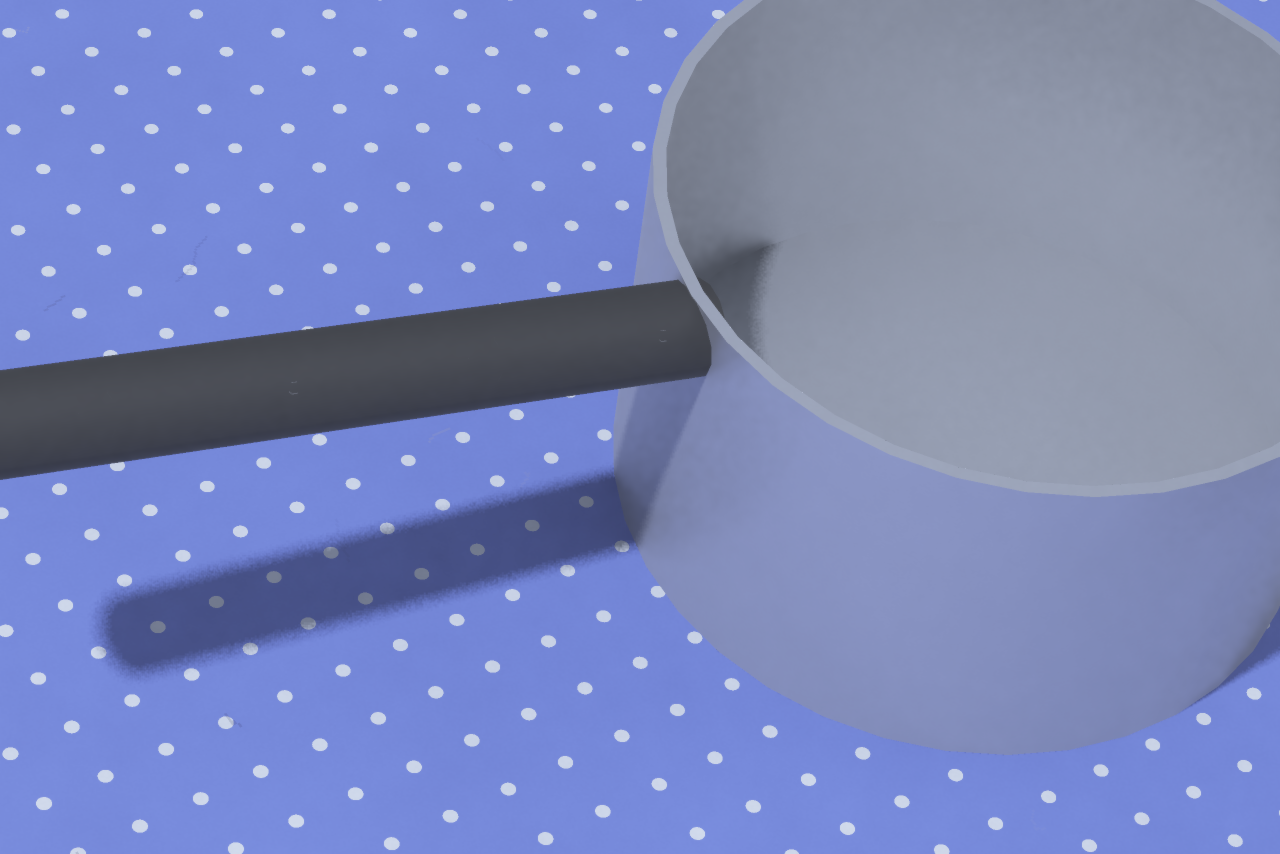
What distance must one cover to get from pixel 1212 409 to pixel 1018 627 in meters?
0.132

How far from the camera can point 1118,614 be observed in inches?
36.71

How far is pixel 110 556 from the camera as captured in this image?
97.5 cm

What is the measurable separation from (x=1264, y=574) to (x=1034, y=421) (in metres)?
0.093

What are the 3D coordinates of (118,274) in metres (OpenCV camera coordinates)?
(-0.125, -0.037, 1.031)

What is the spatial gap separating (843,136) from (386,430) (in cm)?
13.4

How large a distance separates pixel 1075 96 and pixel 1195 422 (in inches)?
3.31

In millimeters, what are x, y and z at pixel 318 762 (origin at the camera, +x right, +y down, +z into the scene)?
(-71, 74, 944)

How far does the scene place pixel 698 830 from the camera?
37.21 inches

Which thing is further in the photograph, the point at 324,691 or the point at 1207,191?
the point at 1207,191

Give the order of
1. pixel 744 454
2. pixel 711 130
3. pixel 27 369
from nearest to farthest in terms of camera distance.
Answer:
1. pixel 27 369
2. pixel 744 454
3. pixel 711 130

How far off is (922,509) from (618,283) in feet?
0.543

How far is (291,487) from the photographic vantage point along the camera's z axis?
3.262 ft

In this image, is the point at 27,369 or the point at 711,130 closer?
the point at 27,369

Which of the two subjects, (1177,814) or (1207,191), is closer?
(1177,814)

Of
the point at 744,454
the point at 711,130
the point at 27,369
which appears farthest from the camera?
the point at 711,130

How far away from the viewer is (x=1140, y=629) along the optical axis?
941 millimetres

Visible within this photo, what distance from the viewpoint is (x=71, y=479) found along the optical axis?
3.241 feet

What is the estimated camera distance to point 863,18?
1011 mm

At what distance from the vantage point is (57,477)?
98.8 cm

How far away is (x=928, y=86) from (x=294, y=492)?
18.3 centimetres

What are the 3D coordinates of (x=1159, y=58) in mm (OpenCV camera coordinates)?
(123, -87, 1016)

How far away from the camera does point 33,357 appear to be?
101.0cm
